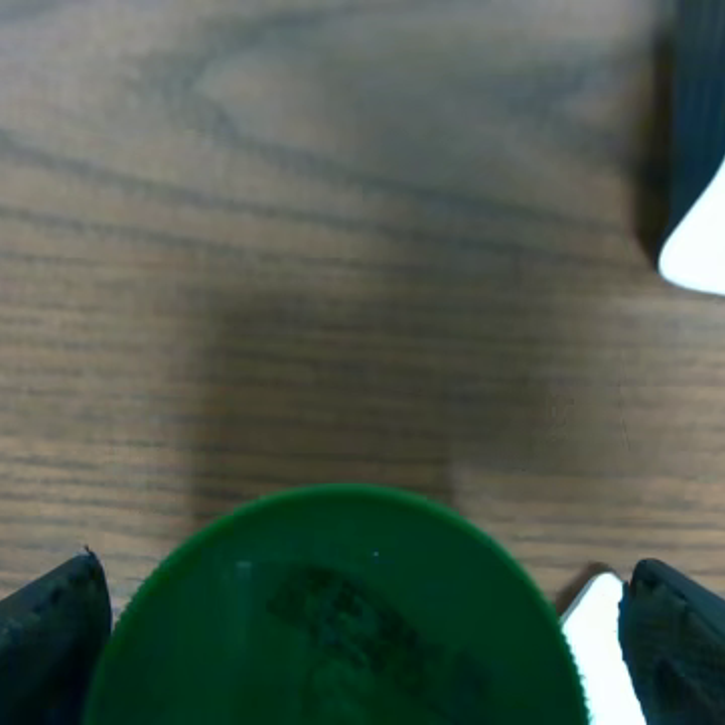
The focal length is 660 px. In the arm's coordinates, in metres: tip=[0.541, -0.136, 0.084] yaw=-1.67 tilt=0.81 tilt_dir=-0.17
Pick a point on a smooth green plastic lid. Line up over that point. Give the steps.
Smooth green plastic lid: pixel (343, 611)
Going straight down, the gripper lands at: (361, 594)
Offset right in the image ≈ -0.004 m
Offset up in the image ≈ -0.002 m
Image right, in the arm's axes = (cos(yaw), sin(yaw)) = (cos(-1.67), sin(-1.67)) = (-0.099, -0.995)
Image up, in the arm's axes = (-sin(yaw), cos(yaw)) = (0.995, -0.099)
Move = offset right * image right + offset up * image up = -0.004 * (-0.099, -0.995) + (-0.002) * (0.995, -0.099) = (-0.002, 0.004) m
Target = tip + move = (0.541, -0.136) + (-0.002, 0.004) = (0.539, -0.132) m
Distance to move = sqrt((-0.002)^2 + 0.004^2) = 0.004 m
Lined up before the move (within 0.02 m)? 0.004 < 0.02, so yes
